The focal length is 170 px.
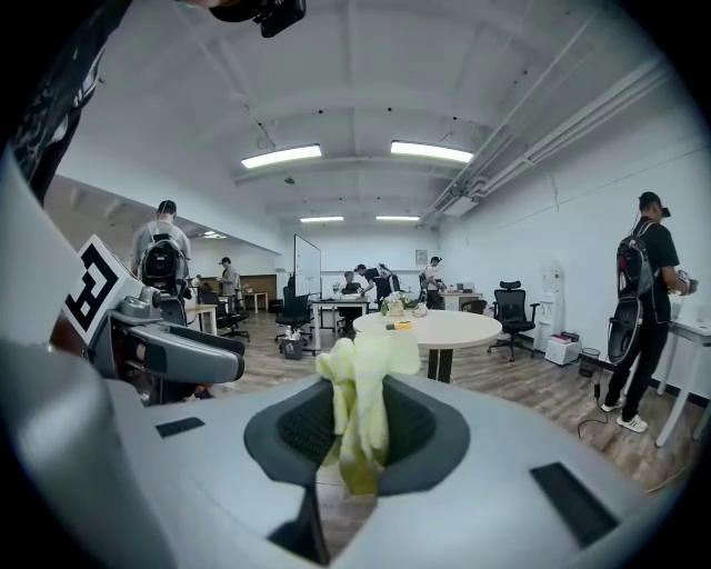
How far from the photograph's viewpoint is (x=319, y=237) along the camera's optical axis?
230.16 inches

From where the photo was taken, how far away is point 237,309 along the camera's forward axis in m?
3.299

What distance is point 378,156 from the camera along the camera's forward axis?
116.04 inches

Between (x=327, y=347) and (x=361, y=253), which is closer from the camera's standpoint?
(x=327, y=347)

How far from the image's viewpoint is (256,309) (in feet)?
18.576

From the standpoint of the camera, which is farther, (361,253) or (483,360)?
(361,253)

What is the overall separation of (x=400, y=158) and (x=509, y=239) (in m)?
2.778

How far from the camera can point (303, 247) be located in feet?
8.713

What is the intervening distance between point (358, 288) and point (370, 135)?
3055mm

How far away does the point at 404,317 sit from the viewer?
127.2 centimetres

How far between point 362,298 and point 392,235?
12.436 ft

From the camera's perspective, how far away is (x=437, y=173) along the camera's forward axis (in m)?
3.134

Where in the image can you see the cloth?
(362,405)

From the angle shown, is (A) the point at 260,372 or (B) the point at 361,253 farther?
(B) the point at 361,253

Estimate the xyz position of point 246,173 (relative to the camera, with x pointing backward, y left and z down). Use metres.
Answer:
(-3.061, 2.631, -2.687)

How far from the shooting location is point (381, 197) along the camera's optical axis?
457.0 centimetres

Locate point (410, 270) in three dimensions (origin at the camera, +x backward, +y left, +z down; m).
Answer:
(-5.854, -1.854, -0.644)

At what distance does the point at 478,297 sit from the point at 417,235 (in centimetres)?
323.2
